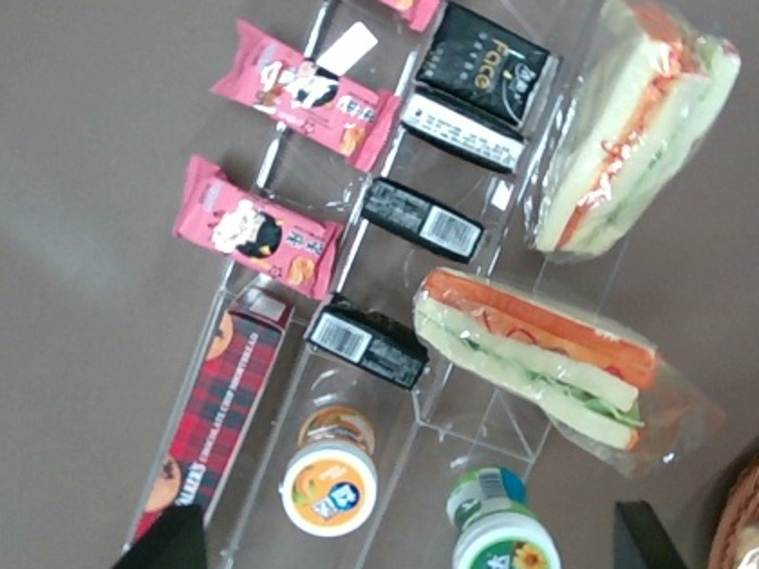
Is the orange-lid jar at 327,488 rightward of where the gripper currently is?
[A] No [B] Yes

[A] No

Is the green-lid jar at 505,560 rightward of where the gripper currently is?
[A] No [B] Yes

[B] Yes

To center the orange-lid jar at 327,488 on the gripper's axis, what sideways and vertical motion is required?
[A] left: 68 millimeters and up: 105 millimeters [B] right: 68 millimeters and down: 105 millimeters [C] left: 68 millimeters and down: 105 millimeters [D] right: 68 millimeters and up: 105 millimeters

[C] left: 68 millimeters and down: 105 millimeters

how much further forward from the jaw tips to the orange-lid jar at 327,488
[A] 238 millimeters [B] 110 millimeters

[A] 238 millimeters

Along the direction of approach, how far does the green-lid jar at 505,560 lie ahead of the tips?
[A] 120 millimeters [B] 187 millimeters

[B] 187 millimeters

